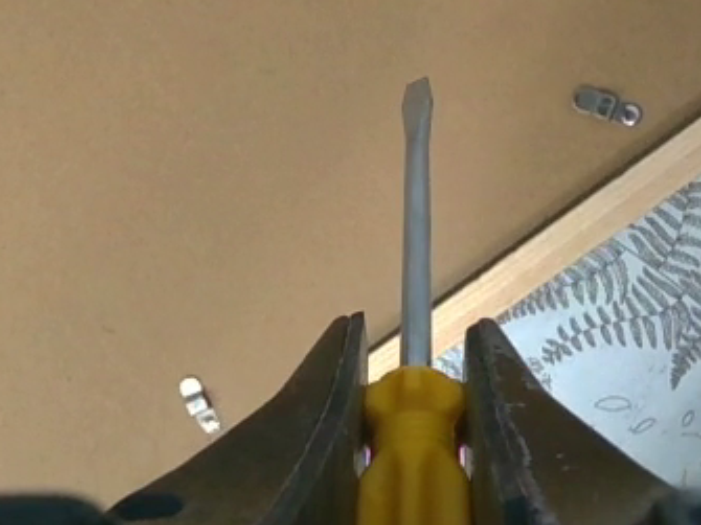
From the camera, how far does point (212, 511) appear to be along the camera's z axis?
7.3 cm

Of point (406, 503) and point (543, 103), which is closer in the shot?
point (406, 503)

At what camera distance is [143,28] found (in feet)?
1.063

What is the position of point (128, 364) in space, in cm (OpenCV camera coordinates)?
(-8.2, 3.8, 35.0)

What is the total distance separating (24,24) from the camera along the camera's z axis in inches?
13.17

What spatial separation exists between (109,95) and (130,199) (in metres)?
0.038

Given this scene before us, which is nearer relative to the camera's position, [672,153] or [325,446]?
[325,446]

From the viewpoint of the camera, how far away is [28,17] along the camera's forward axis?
334 mm

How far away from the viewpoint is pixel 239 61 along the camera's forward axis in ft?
1.043

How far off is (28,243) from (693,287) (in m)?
0.243

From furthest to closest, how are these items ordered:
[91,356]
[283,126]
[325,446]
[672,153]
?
[91,356]
[283,126]
[672,153]
[325,446]

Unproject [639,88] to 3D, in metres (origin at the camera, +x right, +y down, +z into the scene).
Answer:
(0.095, -0.057, 0.289)

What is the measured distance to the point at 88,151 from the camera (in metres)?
0.337

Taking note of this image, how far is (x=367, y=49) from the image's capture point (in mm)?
306

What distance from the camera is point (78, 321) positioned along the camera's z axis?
0.351 m

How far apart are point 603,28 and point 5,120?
0.219 meters

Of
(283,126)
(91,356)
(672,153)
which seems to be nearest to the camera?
(672,153)

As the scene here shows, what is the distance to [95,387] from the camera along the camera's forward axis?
35.5 centimetres

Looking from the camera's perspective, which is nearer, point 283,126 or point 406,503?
point 406,503

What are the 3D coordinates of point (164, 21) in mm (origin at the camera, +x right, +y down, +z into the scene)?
(-65, -85, 322)

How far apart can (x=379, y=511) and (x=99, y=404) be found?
0.266 metres

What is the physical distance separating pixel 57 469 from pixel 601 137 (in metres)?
0.242

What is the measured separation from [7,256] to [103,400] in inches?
2.59
